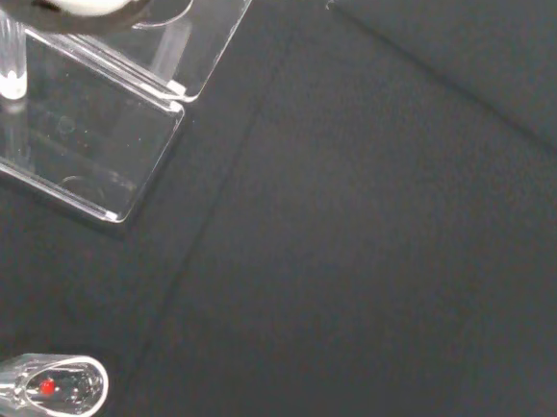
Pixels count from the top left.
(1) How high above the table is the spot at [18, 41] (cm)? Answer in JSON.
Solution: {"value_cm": 6.3}
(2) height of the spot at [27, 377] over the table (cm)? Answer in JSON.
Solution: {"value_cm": 2.1}
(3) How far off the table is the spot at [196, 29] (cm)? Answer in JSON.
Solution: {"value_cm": 18.5}
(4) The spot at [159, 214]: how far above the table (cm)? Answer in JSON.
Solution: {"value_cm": 0.0}
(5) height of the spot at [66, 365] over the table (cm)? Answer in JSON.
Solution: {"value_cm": 1.6}
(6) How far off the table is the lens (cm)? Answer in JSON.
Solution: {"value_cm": 39.6}
